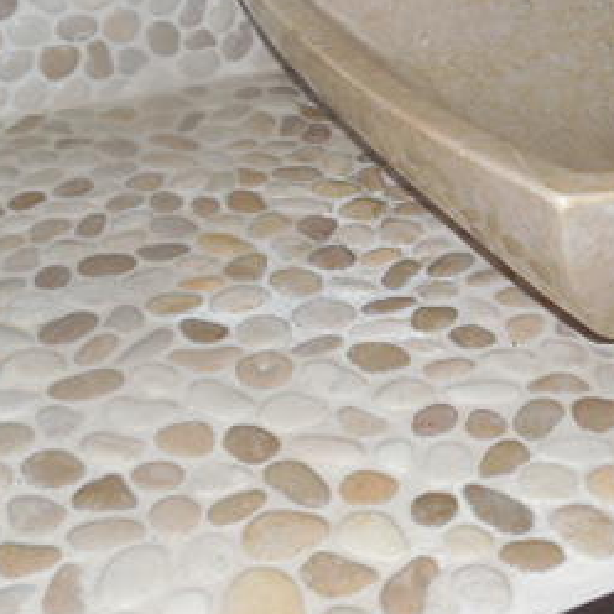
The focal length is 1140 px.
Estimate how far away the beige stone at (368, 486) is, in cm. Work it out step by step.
Opposite edges: (339, 487), (398, 487)
Physical size ≈ 2.4 cm
Size in pixels = 398 - 339 = 59 px
Distance from the camera = focal length * physical size / size in pixels = 1140 * 2.4 / 59 = 46.4 cm
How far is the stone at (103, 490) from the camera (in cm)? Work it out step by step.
Opposite edges: (72, 499), (134, 495)
Physical size ≈ 2.6 cm
Size in pixels = sqrt((134 - 72)^2 + (499 - 495)^2) = 62 px
Distance from the camera = focal length * physical size / size in pixels = 1140 * 2.6 / 62 = 47.8 cm
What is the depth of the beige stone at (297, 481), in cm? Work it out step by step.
Opposite edges: (271, 464), (327, 502)
Physical size ≈ 2.8 cm
Size in pixels = sqrt((327 - 271)^2 + (502 - 464)^2) = 68 px
Distance from the camera = focal length * physical size / size in pixels = 1140 * 2.8 / 68 = 46.9 cm
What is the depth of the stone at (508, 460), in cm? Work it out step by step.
Opposite edges: (479, 462), (530, 453)
Physical size ≈ 2.2 cm
Size in pixels = sqrt((530 - 479)^2 + (462 - 453)^2) = 52 px
Distance from the camera = focal length * physical size / size in pixels = 1140 * 2.2 / 52 = 48.2 cm
